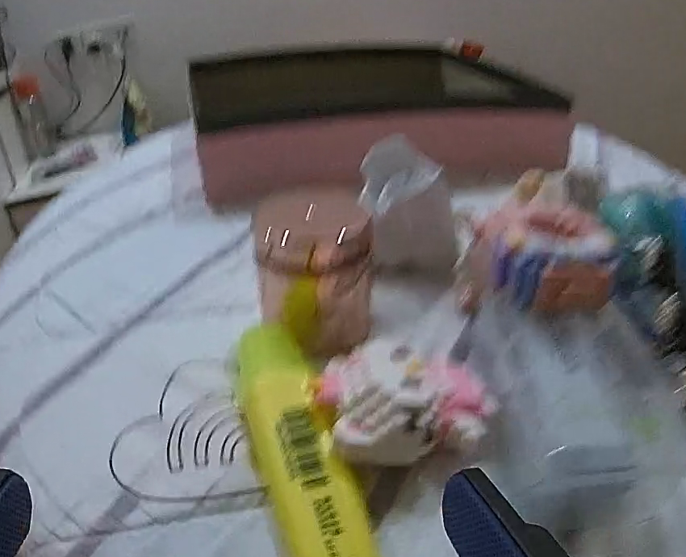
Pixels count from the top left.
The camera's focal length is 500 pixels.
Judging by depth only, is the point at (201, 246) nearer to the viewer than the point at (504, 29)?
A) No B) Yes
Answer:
B) Yes
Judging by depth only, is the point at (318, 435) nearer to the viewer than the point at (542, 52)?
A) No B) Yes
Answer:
B) Yes
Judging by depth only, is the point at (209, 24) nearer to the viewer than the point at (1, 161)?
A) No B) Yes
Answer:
A) No
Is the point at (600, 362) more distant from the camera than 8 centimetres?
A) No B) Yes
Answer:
B) Yes
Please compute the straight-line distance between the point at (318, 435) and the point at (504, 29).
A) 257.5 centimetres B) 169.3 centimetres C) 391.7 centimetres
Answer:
B) 169.3 centimetres
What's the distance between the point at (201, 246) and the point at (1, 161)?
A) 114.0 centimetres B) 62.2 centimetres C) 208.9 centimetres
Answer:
A) 114.0 centimetres
